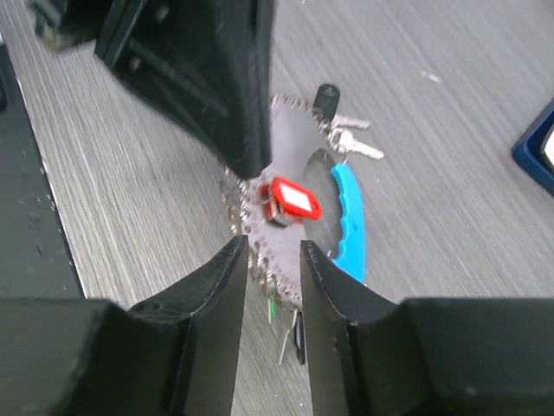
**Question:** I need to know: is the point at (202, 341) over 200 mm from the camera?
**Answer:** No

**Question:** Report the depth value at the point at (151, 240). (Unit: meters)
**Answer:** Maybe 0.254 m.

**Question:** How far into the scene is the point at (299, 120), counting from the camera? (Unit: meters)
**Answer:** Roughly 0.270 m from the viewpoint.

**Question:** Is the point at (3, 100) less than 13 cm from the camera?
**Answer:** No

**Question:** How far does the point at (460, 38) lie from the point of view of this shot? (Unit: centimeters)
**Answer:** About 38.1 cm.

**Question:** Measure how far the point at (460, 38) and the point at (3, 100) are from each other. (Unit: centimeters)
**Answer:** Close to 45.4 cm.

